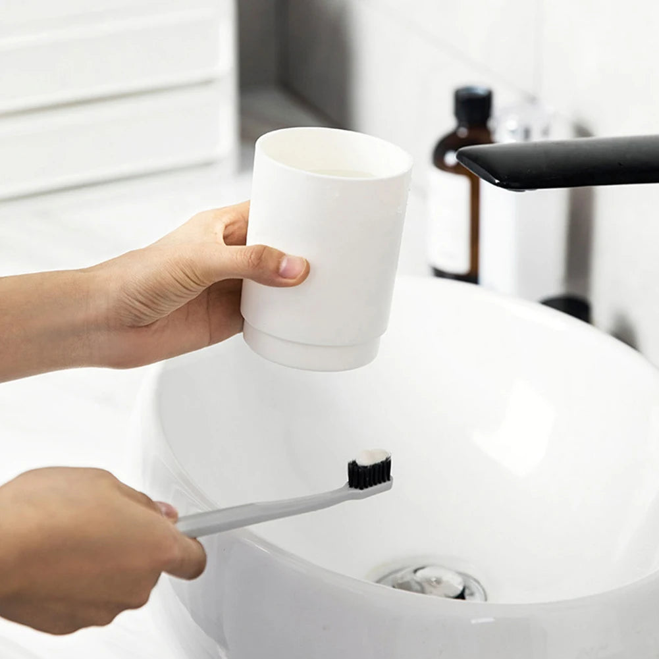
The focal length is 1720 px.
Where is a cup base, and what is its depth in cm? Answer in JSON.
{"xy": [309, 353], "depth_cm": 86.9}
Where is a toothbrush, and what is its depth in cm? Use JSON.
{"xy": [249, 514], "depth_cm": 78.5}
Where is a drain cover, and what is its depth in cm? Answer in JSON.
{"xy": [435, 582], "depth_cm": 94.0}
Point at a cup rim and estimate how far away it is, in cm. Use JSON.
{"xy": [344, 131], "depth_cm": 87.4}
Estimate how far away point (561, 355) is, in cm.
100.4
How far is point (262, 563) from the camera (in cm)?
80.9
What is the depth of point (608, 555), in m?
0.926
